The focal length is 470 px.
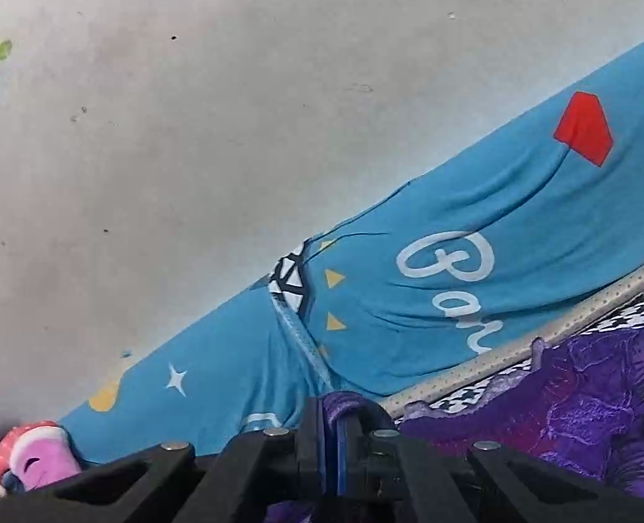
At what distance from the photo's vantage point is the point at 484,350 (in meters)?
0.405

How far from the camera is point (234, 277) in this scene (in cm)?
58.2

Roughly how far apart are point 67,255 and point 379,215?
48.1 cm

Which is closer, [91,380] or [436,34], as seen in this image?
[436,34]

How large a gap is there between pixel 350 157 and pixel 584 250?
0.851ft

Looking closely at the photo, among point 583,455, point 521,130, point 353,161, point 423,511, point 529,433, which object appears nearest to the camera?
point 423,511

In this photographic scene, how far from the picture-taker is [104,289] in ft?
2.107

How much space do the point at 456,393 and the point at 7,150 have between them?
703 mm

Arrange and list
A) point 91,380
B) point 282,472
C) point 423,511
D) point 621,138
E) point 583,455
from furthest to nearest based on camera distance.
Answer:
point 91,380 > point 621,138 > point 583,455 > point 282,472 > point 423,511

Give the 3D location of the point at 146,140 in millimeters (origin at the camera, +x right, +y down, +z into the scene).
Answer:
(-217, -153, 543)

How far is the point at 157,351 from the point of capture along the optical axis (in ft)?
1.954

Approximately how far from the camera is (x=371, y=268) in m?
0.438

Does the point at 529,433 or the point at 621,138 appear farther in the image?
the point at 621,138

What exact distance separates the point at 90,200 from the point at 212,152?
8.15 inches

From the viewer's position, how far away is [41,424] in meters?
0.650

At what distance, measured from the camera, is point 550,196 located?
0.366m

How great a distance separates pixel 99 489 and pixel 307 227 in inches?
18.57

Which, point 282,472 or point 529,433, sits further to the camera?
point 529,433

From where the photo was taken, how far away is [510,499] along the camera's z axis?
0.210 ft

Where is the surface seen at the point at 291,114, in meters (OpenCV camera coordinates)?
(-0.033, -0.161, 0.496)

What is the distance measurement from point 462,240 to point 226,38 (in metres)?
0.337

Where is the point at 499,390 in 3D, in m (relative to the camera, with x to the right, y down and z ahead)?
(0.130, 0.093, 0.317)

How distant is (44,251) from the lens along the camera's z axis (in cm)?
64.4
